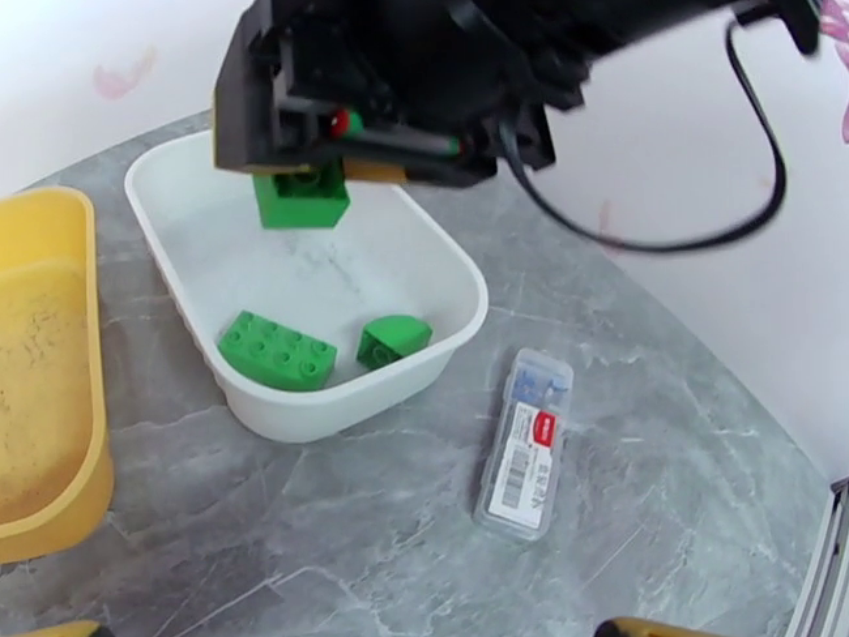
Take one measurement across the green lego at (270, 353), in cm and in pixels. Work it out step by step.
Physical size ≈ 6.6 cm
Edge pixels: (224, 335), (328, 377)
Size in the image = √((328 - 224)² + (377 - 335)²) = 112 px
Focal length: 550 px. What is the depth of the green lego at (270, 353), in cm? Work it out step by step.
Depth = focal length · physical size / size in the image = 550 · 6.6 / 112 = 32.4 cm
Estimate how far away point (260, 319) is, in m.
0.32
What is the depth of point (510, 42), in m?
0.10
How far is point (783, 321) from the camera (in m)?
0.38
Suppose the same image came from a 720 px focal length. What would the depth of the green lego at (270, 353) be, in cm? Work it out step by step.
Depth = focal length · physical size / size in the image = 720 · 6.6 / 112 = 42.4 cm
